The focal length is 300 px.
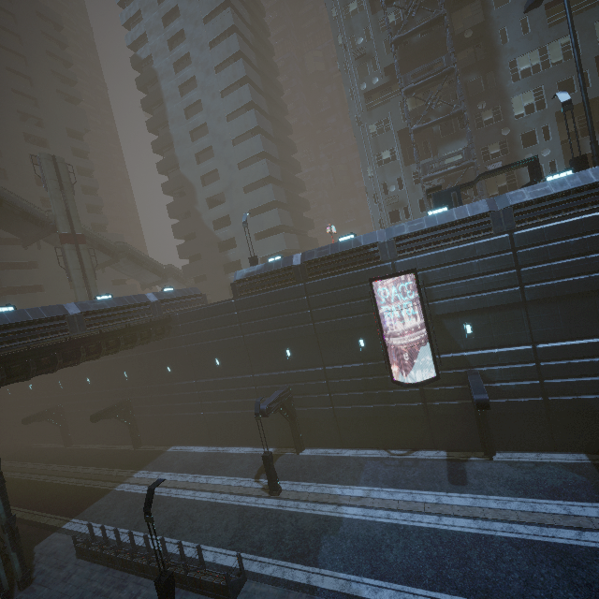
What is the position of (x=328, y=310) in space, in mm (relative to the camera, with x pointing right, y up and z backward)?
(1906, -719, -20000)

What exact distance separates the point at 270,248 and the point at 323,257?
718 inches

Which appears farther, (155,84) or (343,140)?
(343,140)

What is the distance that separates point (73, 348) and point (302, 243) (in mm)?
28543

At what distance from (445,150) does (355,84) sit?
1196 centimetres

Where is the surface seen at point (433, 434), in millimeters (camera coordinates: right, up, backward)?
(8289, -8347, -18484)

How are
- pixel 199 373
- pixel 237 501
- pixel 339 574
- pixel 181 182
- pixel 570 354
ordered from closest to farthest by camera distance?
pixel 339 574 < pixel 570 354 < pixel 237 501 < pixel 199 373 < pixel 181 182

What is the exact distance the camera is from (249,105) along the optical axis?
36.4 m

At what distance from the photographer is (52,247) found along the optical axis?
40375 mm

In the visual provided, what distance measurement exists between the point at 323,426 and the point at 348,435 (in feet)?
6.14

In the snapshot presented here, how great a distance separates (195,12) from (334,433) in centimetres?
5014

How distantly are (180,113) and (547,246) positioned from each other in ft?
144

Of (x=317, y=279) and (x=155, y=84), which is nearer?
(x=317, y=279)

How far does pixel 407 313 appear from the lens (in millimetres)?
17984

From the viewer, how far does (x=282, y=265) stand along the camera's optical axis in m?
21.5

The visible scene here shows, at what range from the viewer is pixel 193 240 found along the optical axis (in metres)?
41.8

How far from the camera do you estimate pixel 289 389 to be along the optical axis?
21875mm

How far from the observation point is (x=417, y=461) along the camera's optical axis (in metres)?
17.8

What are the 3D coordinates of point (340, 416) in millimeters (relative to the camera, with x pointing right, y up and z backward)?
(2806, -8095, -20641)

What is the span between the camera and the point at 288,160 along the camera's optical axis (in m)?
42.4

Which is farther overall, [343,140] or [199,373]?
[343,140]

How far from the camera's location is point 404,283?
1783 centimetres

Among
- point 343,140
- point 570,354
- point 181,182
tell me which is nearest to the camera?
point 570,354
